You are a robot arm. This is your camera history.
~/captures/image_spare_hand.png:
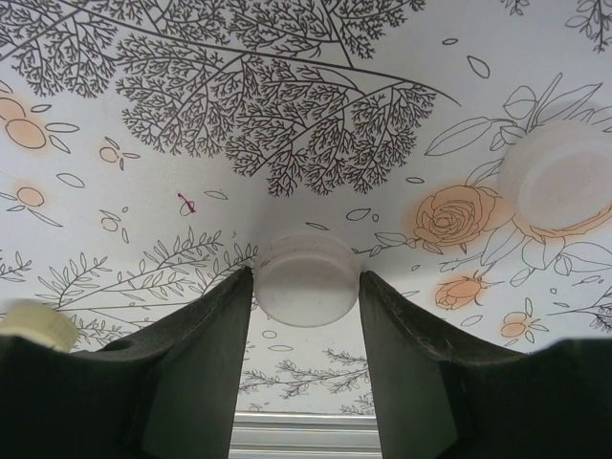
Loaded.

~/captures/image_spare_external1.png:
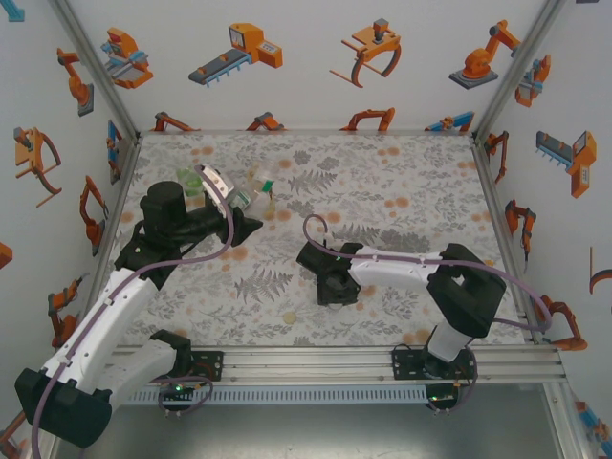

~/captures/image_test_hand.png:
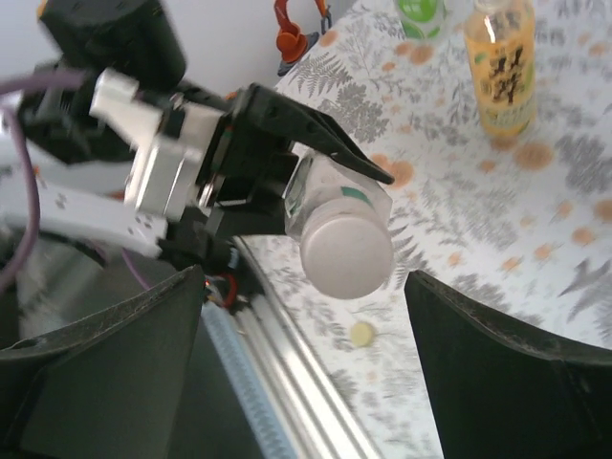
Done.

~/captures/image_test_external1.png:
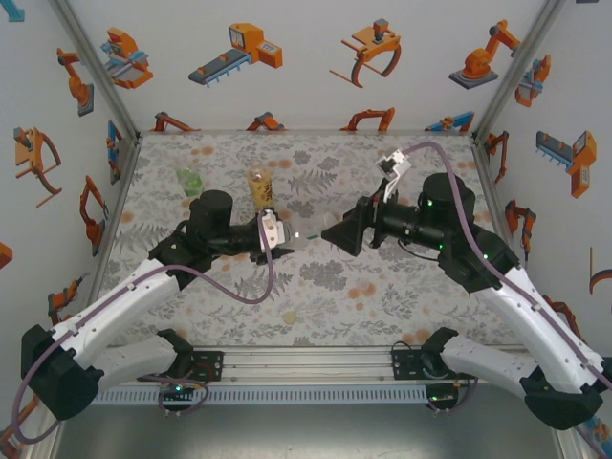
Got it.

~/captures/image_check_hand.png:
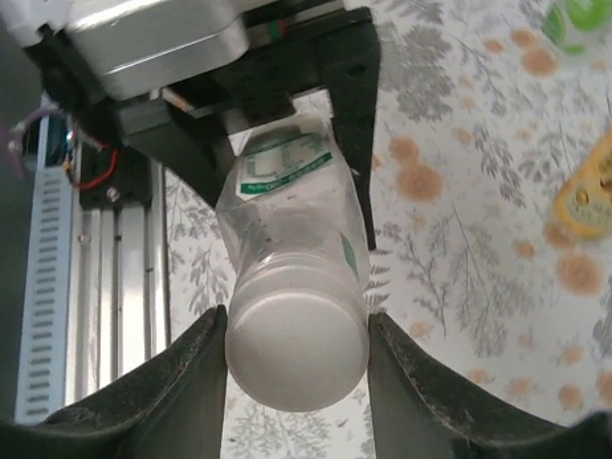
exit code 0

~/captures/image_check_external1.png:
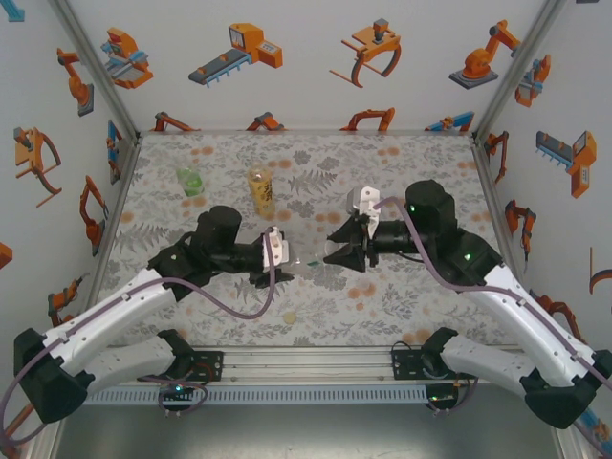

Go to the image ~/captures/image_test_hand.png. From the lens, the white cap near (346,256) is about 6.2 inches away.
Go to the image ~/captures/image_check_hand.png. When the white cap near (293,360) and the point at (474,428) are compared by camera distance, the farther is the white cap near (293,360).
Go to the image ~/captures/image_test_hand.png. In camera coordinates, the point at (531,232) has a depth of 17.1 inches.
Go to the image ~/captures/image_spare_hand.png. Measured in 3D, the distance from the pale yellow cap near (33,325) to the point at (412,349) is 6.3 inches.
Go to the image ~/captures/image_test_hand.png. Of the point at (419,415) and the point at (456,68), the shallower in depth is the point at (419,415).
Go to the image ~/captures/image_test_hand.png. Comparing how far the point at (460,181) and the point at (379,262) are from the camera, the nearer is the point at (379,262).
